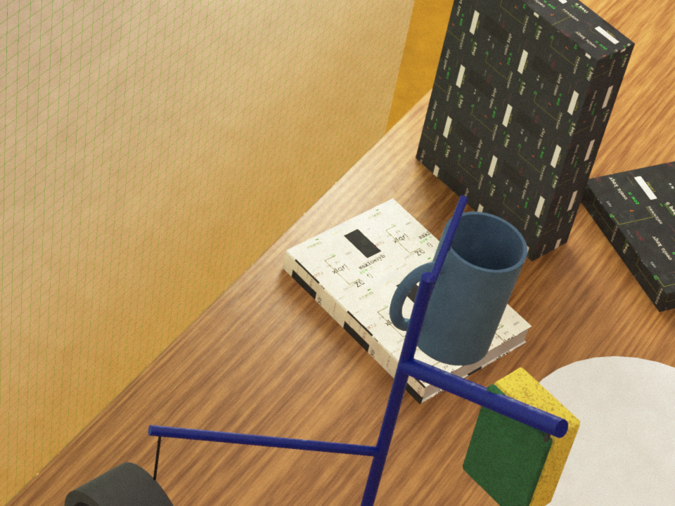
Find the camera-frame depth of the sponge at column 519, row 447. About 1.21 metres.
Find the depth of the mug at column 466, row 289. About 1.32 metres.
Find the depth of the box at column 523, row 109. About 1.76 metres.
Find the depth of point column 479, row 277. About 1.31 metres.
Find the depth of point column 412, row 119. About 1.98 metres.
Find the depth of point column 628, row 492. About 1.64 metres.
